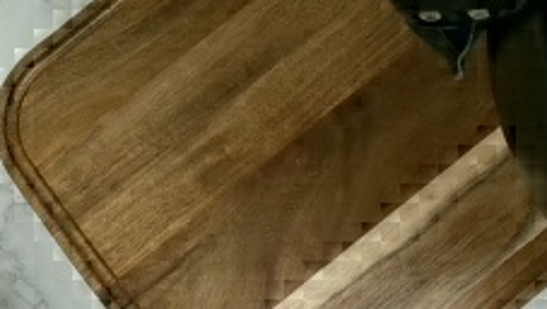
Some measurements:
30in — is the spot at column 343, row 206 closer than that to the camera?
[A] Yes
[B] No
A
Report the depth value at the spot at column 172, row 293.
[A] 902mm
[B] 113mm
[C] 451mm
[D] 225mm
C
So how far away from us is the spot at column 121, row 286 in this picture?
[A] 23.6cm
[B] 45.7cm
B
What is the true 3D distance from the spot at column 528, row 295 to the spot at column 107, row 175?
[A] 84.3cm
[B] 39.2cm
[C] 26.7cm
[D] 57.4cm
C
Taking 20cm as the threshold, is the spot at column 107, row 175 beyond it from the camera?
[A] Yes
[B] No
A
